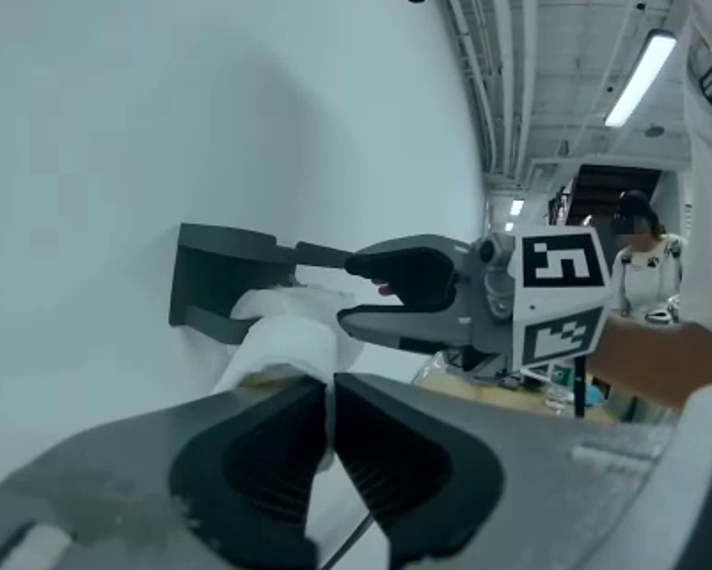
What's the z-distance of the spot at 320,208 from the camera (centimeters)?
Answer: Maybe 39.3 centimeters.
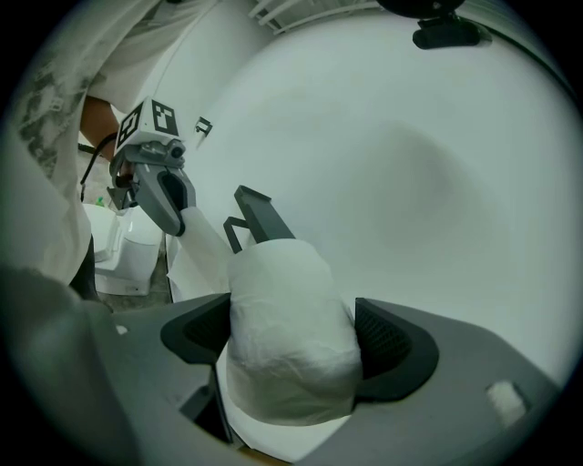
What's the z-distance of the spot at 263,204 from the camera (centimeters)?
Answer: Maybe 26.8 centimeters.
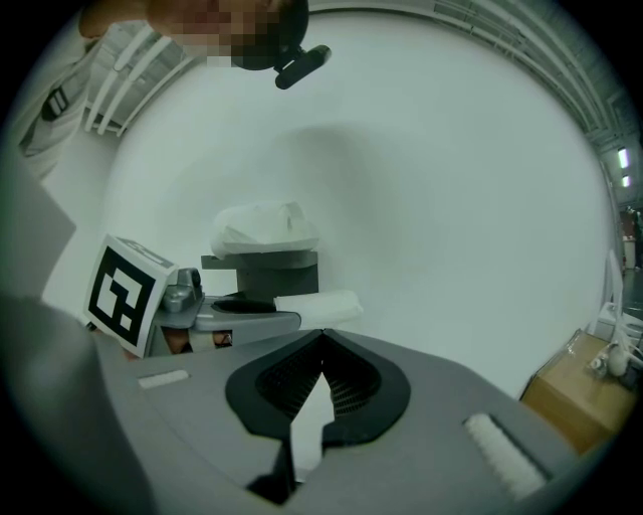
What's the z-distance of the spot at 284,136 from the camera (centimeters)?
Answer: Maybe 27.7 centimeters.
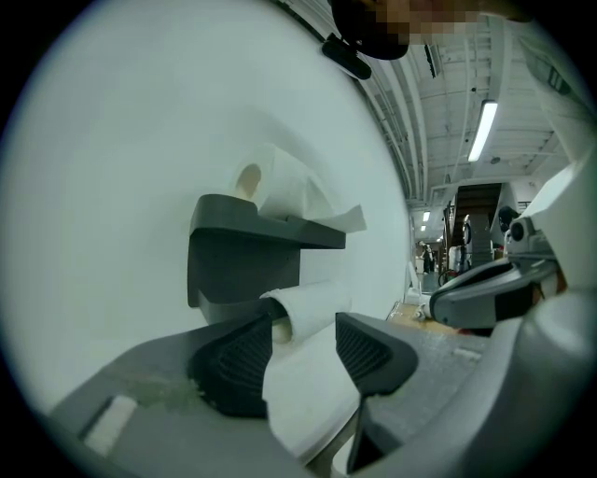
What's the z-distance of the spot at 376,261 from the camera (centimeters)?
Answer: Maybe 60.0 centimeters.
